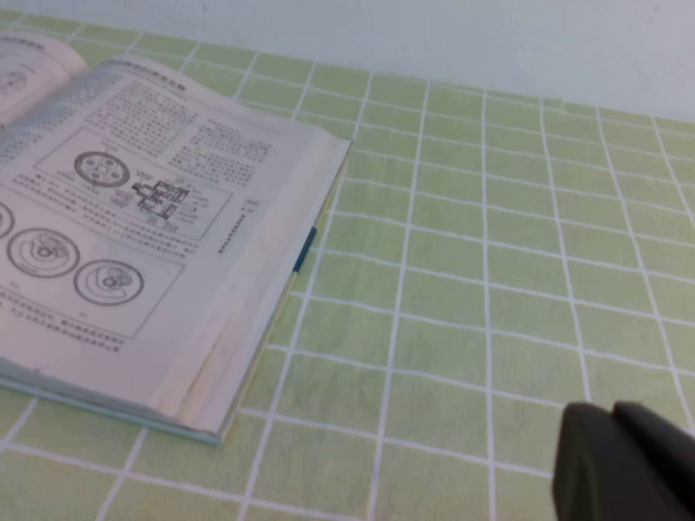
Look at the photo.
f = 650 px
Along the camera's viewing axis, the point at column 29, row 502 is 23.6 cm out.
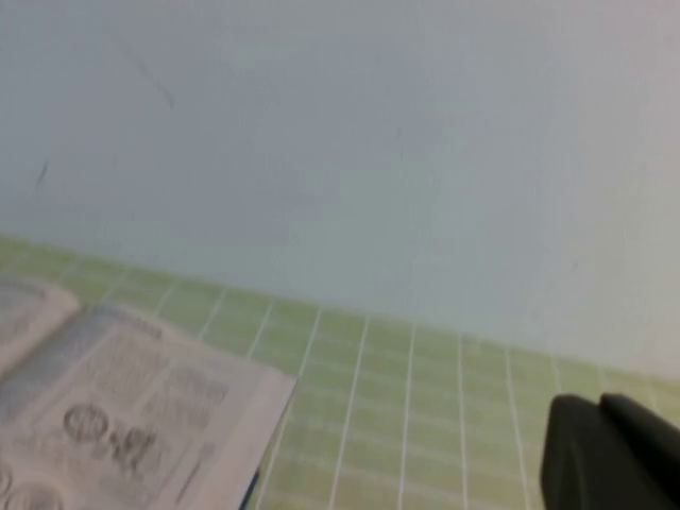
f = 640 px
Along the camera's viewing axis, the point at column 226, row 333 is 53.9 cm out.
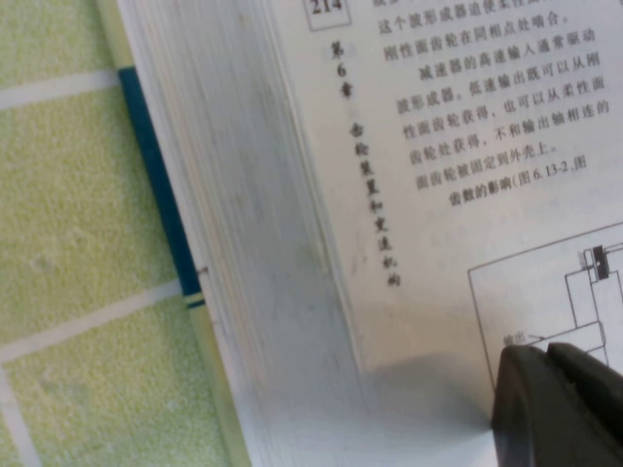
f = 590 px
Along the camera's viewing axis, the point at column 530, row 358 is 10.1 cm out.
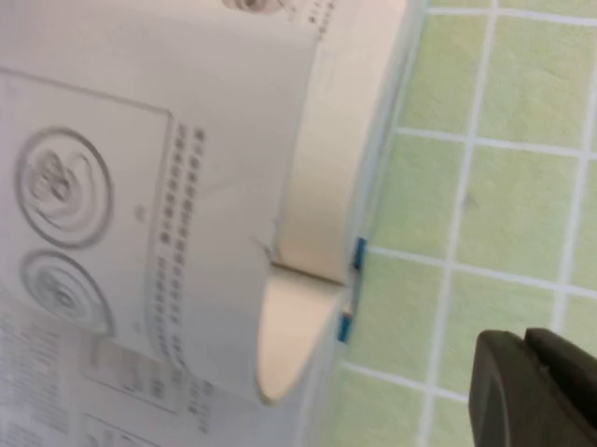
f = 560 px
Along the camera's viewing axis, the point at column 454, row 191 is 25.0 cm out.
